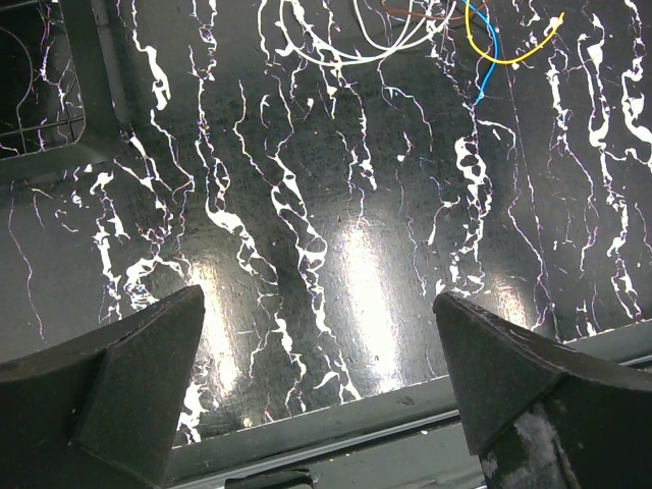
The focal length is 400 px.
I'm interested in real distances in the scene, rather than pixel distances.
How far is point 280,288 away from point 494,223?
197mm

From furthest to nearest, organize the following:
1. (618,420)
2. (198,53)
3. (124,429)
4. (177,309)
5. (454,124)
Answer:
(454,124), (198,53), (177,309), (124,429), (618,420)

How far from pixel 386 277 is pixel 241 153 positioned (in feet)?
0.528

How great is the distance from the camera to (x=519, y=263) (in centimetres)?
35.6

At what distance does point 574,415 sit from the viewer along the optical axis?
0.071 m

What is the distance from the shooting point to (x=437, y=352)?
0.349 metres

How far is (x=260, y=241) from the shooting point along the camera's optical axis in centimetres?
33.1

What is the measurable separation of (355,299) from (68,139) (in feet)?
0.873

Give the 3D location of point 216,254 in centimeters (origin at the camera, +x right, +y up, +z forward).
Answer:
(-9.2, -0.5, 32.8)

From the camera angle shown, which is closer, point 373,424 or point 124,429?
point 124,429

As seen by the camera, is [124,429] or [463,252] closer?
[124,429]

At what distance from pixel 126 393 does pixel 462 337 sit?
95 millimetres

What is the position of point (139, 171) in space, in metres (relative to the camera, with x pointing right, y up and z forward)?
(-0.153, 0.062, 0.321)

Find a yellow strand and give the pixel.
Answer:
(502,62)

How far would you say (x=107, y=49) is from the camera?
317mm

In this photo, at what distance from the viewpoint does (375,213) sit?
342mm

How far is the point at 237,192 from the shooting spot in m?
0.329

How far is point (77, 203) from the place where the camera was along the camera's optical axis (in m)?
0.316
